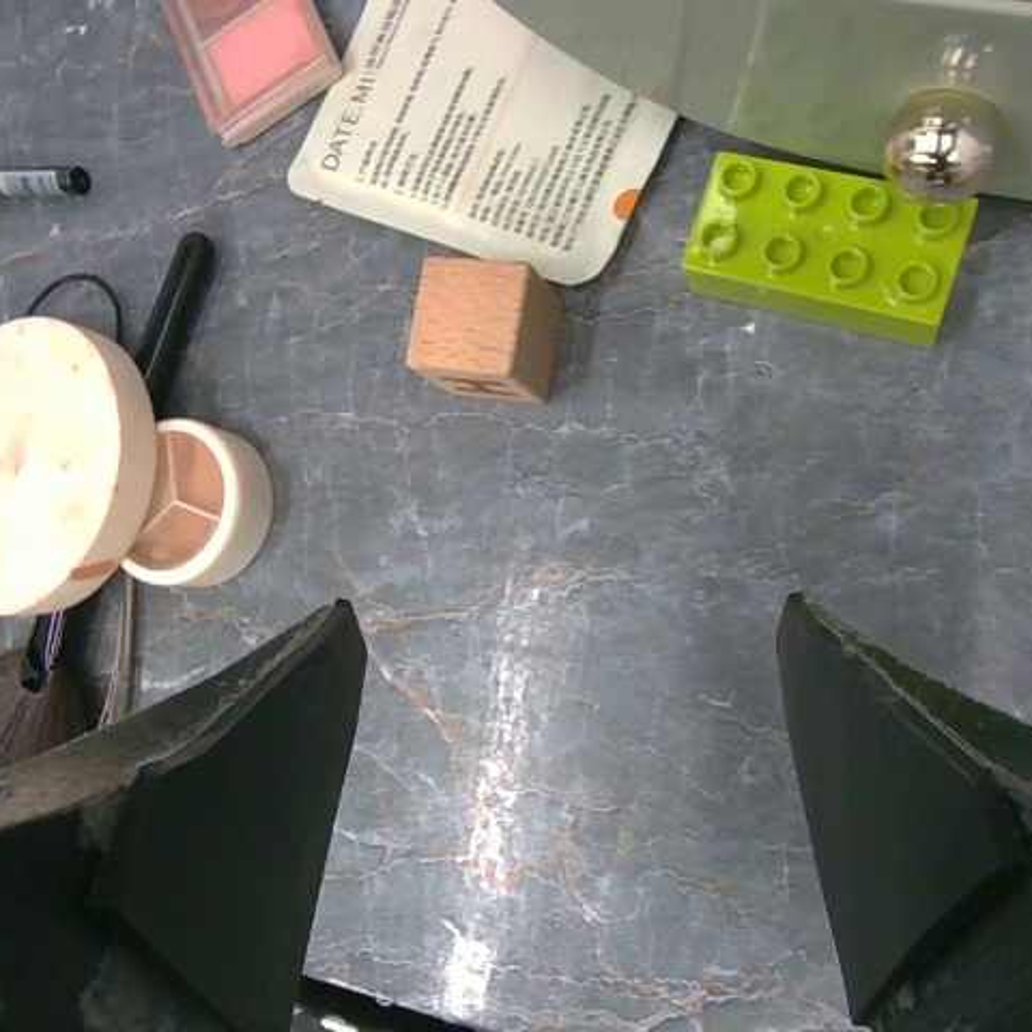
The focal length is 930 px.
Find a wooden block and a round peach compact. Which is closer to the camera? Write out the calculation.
Wooden block: pixel (491, 310), depth ≈ 23.3 cm
Round peach compact: pixel (198, 542), depth ≈ 26.6 cm
Depths: 23.3 < 26.6
Closer: wooden block
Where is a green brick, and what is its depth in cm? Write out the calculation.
Location: (820, 248)
Edge pixels: (697, 216), (955, 275)
Size in the image = sqrt((955 - 697)^2 + (275 - 216)^2) = 265 px
Physical size ≈ 6.3 cm
Depth = focal length * physical size / size in the image = 930 * 6.3 / 265 = 22.1 cm
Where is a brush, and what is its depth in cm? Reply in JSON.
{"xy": [16, 710], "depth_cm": 28.4}
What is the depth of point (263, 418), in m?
0.284
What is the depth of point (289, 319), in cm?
28.6
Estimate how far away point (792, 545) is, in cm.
23.4
